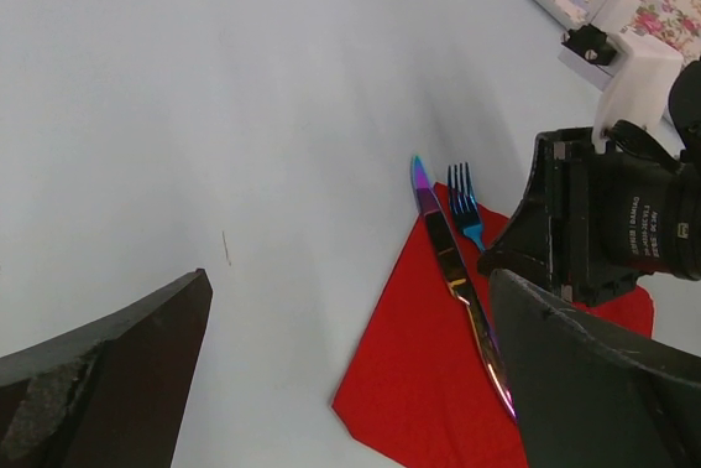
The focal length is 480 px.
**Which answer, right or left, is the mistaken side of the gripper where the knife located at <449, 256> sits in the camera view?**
left

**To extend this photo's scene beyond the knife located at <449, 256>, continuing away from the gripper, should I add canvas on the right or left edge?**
right

